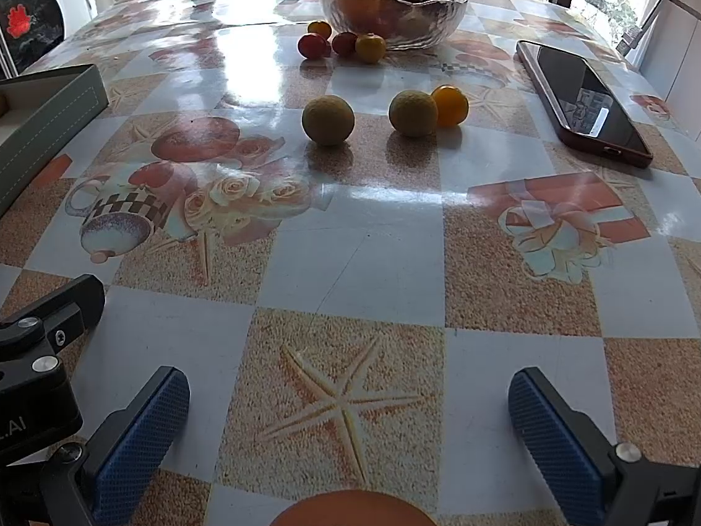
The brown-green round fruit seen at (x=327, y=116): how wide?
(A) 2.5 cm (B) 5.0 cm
A
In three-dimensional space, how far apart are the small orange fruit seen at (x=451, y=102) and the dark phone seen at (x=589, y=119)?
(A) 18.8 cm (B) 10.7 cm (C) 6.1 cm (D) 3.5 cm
B
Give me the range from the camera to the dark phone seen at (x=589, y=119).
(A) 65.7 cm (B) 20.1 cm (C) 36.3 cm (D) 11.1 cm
B
